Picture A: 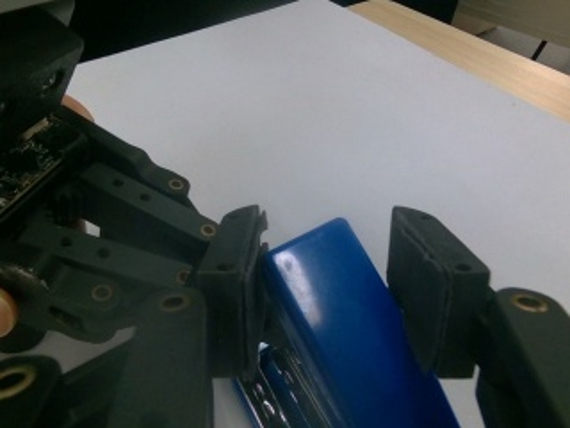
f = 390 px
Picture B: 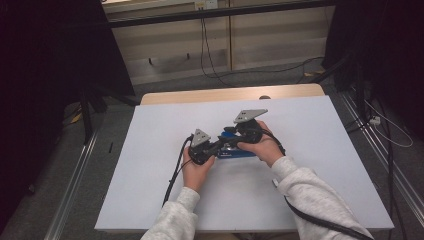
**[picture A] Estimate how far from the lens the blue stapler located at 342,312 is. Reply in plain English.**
The blue stapler located at 342,312 is at a depth of 7.9 centimetres.

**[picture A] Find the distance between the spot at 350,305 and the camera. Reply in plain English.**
The camera is separated from the spot at 350,305 by 8.0 centimetres.

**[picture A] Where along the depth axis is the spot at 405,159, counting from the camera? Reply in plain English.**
The spot at 405,159 lies at roughly 25.3 centimetres from the camera.

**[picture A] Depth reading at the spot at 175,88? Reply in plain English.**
From where the picture was taken, the spot at 175,88 is about 34.0 centimetres away.

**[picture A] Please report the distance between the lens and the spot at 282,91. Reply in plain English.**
The spot at 282,91 appears at a camera distance of 32.2 centimetres.

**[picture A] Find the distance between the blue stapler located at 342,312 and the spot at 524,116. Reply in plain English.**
In the real scene, the blue stapler located at 342,312 and the spot at 524,116 are separated by 26.8 centimetres, point to point.

